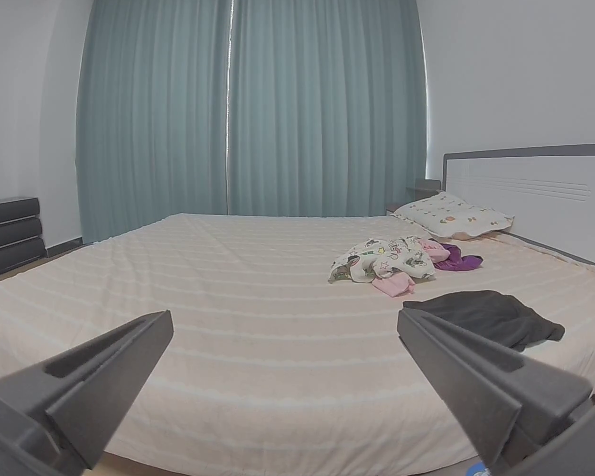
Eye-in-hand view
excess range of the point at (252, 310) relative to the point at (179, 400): 25.1 centimetres
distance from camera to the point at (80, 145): 178.2 centimetres
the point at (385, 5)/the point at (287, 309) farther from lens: The point at (385, 5)
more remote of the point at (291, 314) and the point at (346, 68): The point at (346, 68)
